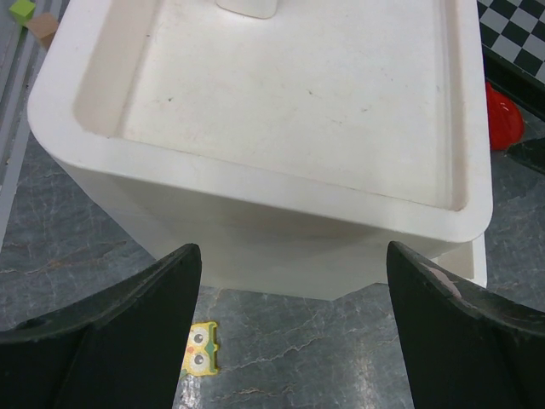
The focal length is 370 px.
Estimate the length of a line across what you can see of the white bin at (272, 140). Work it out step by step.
Real size ~ 19.0 cm
Edge pixels: (46, 149), (488, 149)
Size in pixels = 488 - 46 = 442 px
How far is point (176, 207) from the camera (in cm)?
15.5
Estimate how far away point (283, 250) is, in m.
0.209
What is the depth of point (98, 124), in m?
0.150
